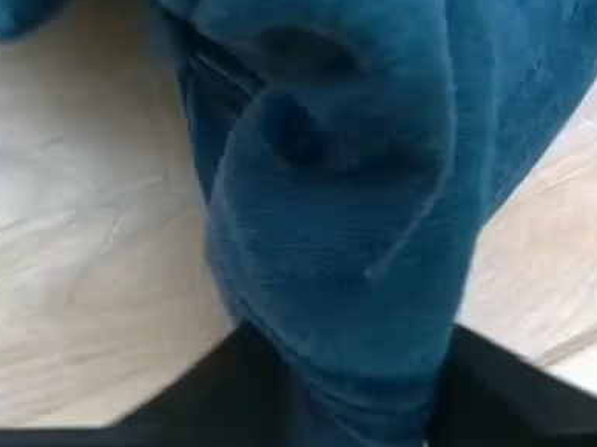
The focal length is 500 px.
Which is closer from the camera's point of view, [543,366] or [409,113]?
[409,113]

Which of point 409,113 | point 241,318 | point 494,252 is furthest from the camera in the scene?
point 494,252

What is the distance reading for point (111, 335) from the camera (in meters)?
0.121

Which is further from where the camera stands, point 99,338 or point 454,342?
point 99,338

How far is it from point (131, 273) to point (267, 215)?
0.054 meters

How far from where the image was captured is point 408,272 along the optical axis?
8.0 cm

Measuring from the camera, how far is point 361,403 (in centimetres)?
8.3

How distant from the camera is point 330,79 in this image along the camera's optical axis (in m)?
0.079

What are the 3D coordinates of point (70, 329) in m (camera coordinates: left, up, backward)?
(0.055, -0.026, -0.119)

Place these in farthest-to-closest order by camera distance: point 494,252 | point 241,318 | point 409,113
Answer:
1. point 494,252
2. point 241,318
3. point 409,113

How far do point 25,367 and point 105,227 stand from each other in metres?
0.038

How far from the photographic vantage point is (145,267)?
0.123 m

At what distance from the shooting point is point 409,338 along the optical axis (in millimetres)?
80

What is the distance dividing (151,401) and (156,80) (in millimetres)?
84

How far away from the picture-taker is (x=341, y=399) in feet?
0.272

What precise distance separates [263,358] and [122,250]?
59 mm

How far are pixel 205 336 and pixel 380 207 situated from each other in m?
0.067

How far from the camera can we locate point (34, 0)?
0.342 ft

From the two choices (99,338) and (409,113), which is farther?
(99,338)

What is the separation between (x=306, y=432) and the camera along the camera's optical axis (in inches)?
3.54

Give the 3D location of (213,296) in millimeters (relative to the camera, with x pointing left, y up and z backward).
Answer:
(22, -19, -127)

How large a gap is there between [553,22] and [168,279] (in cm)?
11.6

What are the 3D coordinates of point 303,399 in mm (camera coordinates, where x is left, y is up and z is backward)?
(-1, -31, -87)
